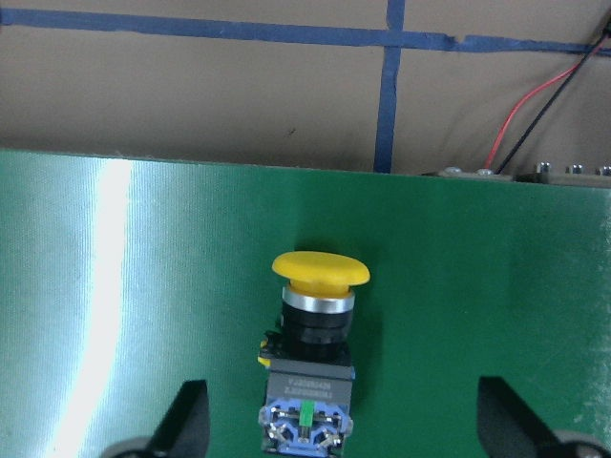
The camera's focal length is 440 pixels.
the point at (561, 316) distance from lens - 20.2 cm
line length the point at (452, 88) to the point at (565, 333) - 14.8 cm
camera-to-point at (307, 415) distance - 18.0 cm
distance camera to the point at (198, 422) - 13.3 cm
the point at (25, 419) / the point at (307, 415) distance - 13.6 cm
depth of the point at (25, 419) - 20.7 cm
